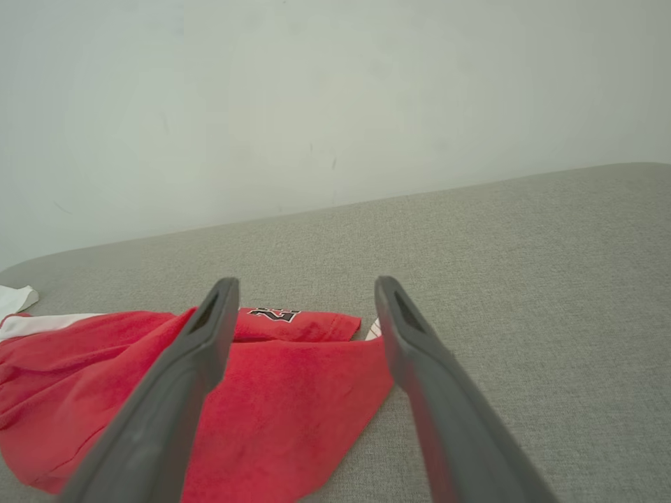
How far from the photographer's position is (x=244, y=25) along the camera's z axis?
46.2 centimetres

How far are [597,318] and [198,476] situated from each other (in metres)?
0.271

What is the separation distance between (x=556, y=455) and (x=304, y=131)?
50.3 centimetres

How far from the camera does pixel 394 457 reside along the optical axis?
19.3 centimetres

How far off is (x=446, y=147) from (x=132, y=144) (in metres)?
0.532

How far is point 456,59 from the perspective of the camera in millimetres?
479

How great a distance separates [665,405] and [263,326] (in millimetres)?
230

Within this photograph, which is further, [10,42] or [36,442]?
[10,42]

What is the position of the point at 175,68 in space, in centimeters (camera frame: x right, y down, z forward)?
(-24.4, -27.9, 49.8)

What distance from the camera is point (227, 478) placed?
18.1cm

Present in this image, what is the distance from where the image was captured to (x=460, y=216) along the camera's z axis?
36.8 cm

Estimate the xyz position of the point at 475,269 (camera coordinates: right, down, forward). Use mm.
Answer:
(117, 15, 294)

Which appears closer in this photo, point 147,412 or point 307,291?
point 147,412

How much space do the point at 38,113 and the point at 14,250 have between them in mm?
380

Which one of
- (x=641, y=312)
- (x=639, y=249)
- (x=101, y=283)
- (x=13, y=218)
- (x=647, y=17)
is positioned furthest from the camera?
(x=13, y=218)

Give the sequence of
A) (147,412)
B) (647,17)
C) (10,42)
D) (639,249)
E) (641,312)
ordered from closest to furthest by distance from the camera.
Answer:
(147,412), (641,312), (639,249), (647,17), (10,42)

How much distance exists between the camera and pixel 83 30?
1.540 feet

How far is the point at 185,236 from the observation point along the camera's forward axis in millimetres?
459

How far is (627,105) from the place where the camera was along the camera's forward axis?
19.83 inches

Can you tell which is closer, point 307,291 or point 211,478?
point 211,478

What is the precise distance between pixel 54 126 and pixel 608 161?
0.930 metres

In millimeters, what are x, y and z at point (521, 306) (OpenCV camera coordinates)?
(135, 40, 256)

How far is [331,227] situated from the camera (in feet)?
1.314
